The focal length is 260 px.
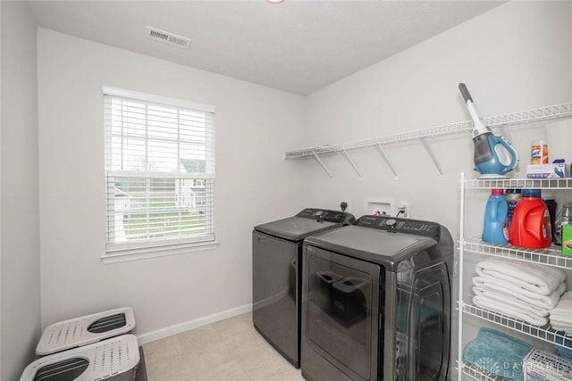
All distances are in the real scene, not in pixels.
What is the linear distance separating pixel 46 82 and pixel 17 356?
1.76 metres

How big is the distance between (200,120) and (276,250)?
1462mm

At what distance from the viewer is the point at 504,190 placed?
1.42m

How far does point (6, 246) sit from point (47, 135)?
0.96 metres

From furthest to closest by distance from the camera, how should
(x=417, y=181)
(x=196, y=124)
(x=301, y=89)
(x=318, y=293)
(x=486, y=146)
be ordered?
1. (x=301, y=89)
2. (x=196, y=124)
3. (x=417, y=181)
4. (x=318, y=293)
5. (x=486, y=146)

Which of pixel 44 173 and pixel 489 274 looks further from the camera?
pixel 44 173

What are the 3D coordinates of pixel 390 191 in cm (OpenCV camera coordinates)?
(90, 1, 223)

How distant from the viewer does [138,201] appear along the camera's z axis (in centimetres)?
222

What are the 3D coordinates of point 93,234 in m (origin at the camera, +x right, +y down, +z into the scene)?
(-1.51, 0.34, 2.02)

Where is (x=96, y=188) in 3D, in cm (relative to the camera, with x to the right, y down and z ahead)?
(-149, -1, 203)

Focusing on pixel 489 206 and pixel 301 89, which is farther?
pixel 301 89

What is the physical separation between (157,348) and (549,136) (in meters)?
3.00

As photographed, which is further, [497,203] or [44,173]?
[44,173]

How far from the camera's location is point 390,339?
1290 mm

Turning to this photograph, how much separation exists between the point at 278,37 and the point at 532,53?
1.58m

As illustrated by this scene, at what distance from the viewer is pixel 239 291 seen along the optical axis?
108 inches

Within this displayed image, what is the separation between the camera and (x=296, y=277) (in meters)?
1.92

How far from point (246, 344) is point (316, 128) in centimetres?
235

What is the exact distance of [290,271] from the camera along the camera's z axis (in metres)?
1.97

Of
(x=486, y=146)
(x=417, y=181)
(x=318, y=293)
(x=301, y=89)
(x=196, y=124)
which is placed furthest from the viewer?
(x=301, y=89)

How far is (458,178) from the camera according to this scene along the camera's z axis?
178 centimetres

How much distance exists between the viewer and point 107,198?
6.83ft

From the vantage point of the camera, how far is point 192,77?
245 centimetres
